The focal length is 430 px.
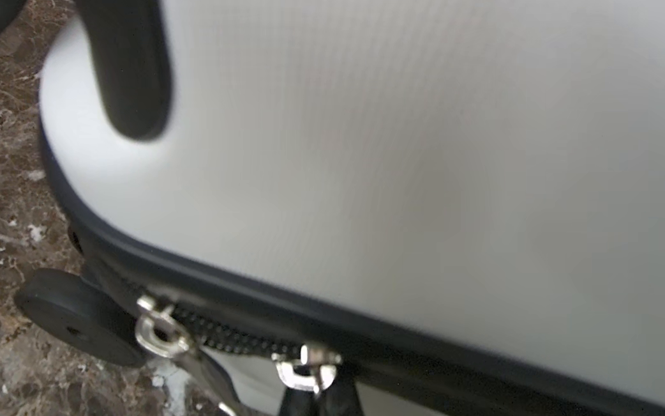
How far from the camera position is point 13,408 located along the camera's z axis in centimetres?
19.3

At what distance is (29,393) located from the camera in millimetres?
197

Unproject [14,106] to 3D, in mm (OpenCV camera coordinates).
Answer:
(-227, -68, 293)

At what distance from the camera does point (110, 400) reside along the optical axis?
0.196m

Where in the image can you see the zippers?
(239,341)

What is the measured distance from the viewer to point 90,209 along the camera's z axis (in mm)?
85

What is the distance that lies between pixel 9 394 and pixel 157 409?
0.066 m

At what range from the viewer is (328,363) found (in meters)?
0.091

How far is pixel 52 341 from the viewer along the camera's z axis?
208 millimetres

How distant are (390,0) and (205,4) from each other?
0.074 ft

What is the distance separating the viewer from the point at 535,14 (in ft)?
0.142

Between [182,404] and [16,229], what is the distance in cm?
13.8

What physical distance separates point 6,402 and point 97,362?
37 mm

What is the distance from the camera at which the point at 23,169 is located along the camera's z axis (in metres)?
0.262

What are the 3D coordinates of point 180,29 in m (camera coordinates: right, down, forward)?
(-0.020, -0.022, 0.052)
